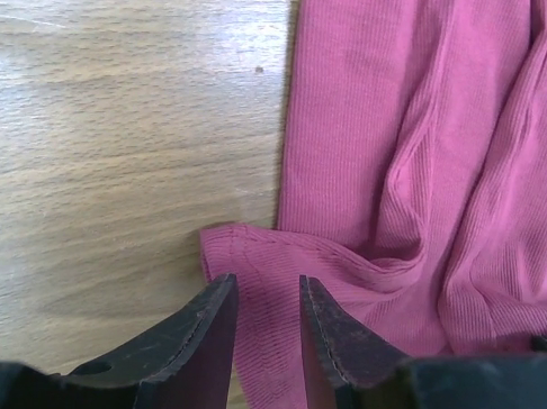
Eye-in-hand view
the ribbed cloth @ x=428, y=129 left or right of hand = right
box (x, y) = Can't see any box.
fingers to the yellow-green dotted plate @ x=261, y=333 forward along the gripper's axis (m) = No yellow-green dotted plate in this image.
